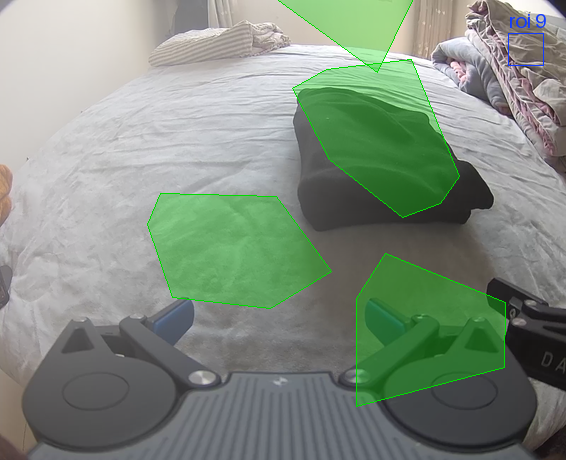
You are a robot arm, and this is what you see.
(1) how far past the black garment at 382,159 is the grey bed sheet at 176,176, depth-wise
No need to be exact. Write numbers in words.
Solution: three inches
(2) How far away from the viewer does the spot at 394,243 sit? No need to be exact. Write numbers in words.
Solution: ten inches
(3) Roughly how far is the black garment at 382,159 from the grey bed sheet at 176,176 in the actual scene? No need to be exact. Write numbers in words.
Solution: eleven inches
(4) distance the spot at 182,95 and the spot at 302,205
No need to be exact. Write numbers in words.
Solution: twenty-three inches
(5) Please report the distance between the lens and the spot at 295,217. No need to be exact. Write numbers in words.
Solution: eleven inches
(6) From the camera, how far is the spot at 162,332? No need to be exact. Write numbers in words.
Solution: four inches
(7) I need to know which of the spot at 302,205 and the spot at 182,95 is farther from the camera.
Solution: the spot at 182,95
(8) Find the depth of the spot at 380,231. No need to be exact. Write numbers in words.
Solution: ten inches
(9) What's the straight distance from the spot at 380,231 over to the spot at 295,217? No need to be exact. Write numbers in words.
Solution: four inches
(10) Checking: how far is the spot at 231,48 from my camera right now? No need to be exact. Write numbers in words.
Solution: thirty-five inches
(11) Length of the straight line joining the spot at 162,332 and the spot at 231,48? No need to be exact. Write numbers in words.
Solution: forty-six inches
